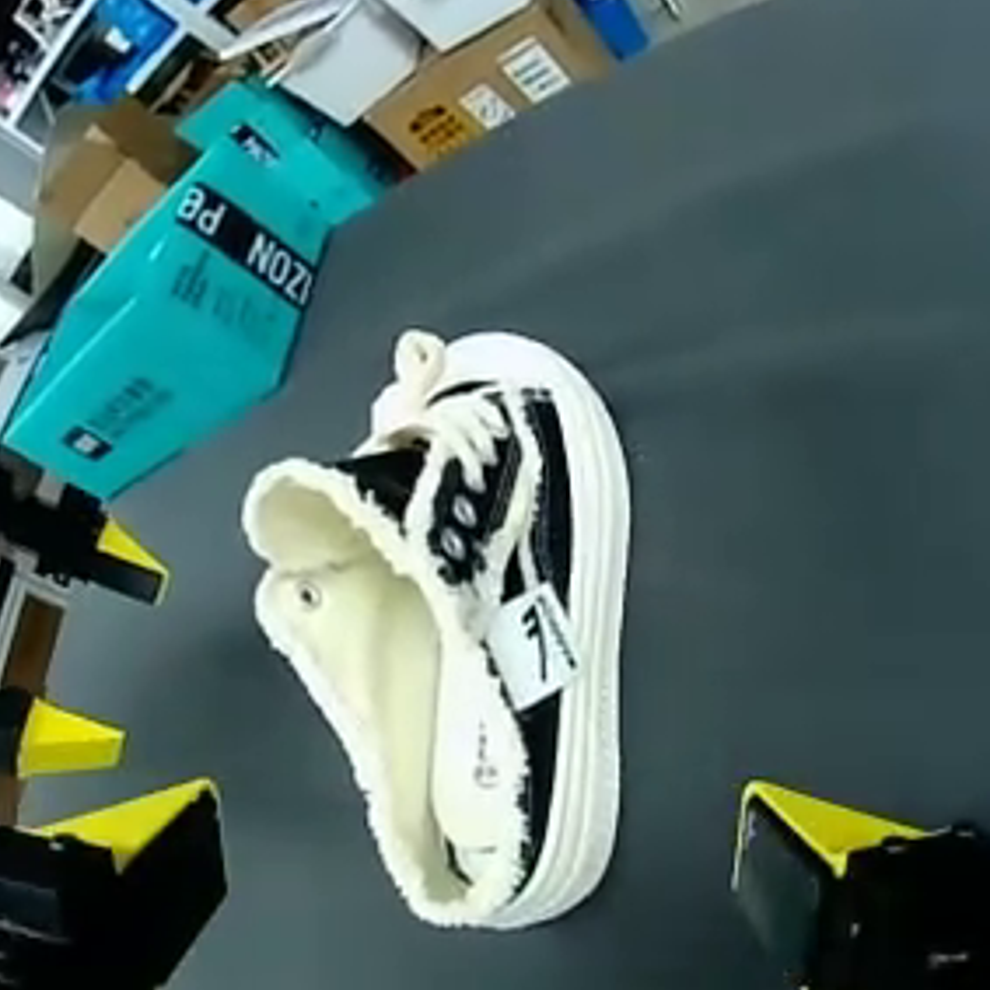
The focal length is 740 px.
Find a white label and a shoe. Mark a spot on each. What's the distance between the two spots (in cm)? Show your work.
White label: pixel (533, 652), depth ≈ 23.9 cm
Shoe: pixel (439, 599), depth ≈ 21.8 cm
Offset in the image plane ≈ 3.6 cm
Depth offset = 23.9 - 21.8 = 2.1 cm
Distance = √(offset in the image plane² + depth offset²) = √(3.6² + 2.1²) = 4.2 cm
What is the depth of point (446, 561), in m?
0.224
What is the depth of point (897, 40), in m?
0.314
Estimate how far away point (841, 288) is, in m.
0.280
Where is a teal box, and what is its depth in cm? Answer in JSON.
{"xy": [183, 330], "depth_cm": 52.4}
